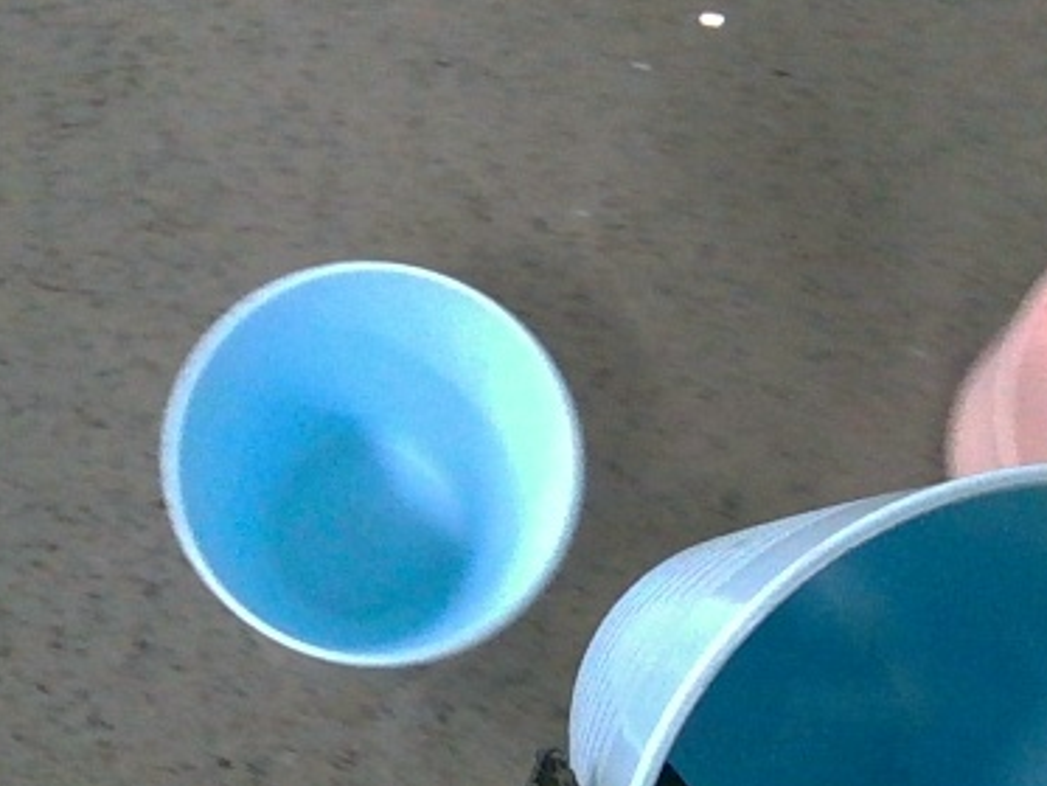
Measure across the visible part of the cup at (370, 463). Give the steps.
True span ≈ 7.6 cm
Endpoints: (161, 463), (582, 463)
Span in pixels = 582 - 161 = 421 px
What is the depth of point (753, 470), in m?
0.308
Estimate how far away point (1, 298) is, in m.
0.278
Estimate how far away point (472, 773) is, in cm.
27.8
